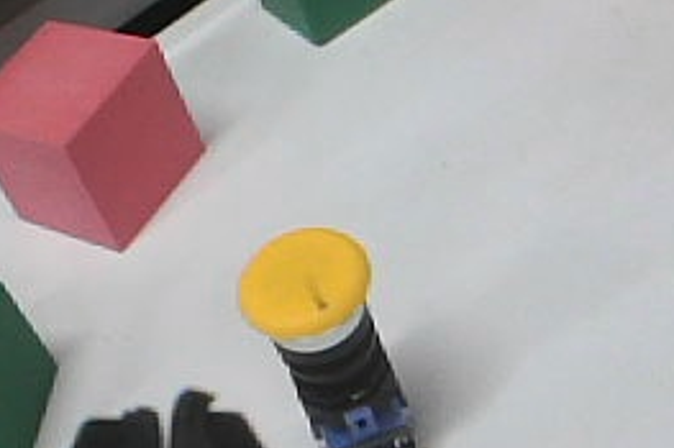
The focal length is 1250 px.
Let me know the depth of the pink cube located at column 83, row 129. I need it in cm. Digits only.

45.6

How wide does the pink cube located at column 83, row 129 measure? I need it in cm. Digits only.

8.1

